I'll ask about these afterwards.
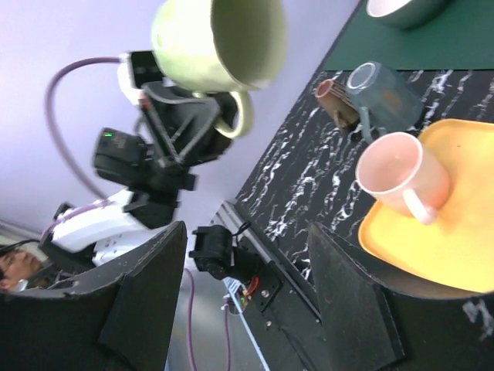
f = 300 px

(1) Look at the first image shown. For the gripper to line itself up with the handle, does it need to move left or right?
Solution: right
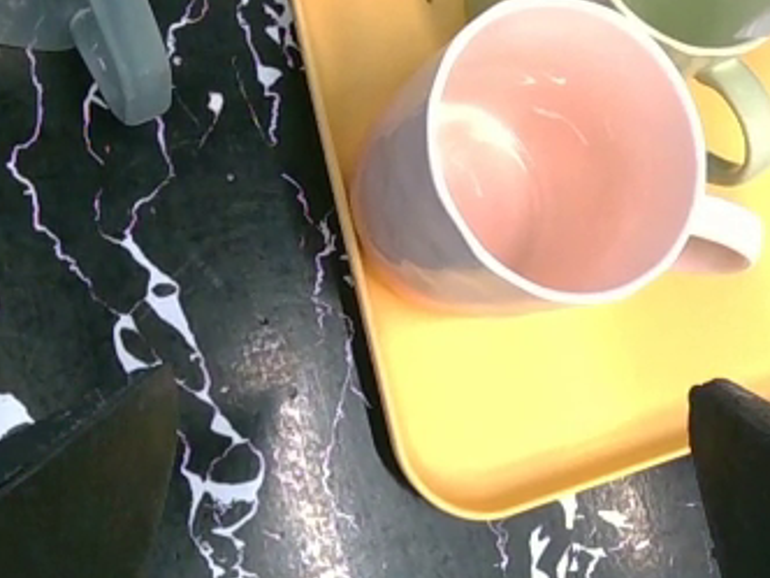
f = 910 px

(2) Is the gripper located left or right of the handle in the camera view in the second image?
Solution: right
